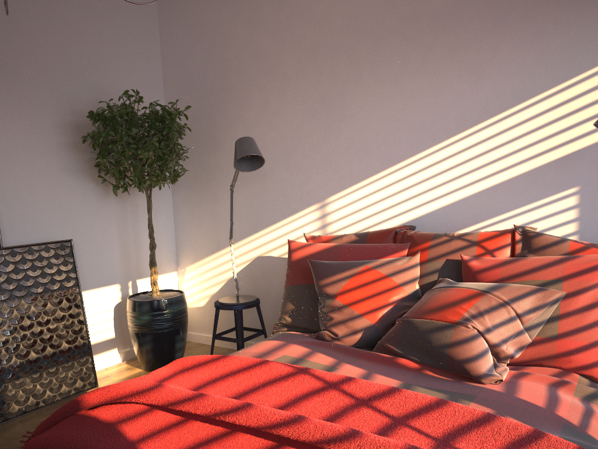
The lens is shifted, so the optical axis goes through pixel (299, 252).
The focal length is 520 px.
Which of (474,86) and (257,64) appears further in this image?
(257,64)

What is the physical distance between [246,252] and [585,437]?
2.81 metres

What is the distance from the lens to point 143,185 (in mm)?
3543

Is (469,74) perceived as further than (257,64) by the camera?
No

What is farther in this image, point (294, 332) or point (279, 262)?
point (279, 262)

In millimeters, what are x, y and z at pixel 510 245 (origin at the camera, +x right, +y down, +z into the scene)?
(1108, -37, 2714)

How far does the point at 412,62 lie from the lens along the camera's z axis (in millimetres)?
3127

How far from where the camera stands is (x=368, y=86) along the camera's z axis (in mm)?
3303

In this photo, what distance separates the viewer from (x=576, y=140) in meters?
2.70

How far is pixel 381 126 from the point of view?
10.8 ft

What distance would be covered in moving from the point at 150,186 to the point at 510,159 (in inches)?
94.5

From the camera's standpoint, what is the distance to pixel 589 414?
1774 millimetres

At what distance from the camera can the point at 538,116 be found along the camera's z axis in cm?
278

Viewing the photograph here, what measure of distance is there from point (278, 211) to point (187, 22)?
1.69 m

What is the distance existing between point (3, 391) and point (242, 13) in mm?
2978

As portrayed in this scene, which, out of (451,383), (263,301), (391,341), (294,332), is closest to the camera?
(451,383)

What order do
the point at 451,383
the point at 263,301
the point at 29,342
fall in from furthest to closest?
the point at 263,301
the point at 29,342
the point at 451,383

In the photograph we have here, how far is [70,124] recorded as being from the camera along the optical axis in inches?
143

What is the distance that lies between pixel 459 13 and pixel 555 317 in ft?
5.94

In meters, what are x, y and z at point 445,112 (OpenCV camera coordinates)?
(0.87, -0.83, 3.05)

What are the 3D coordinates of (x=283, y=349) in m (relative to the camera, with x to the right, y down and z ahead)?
(-0.07, 0.44, 2.38)

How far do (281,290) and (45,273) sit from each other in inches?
63.6

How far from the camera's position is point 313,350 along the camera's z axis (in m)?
2.37
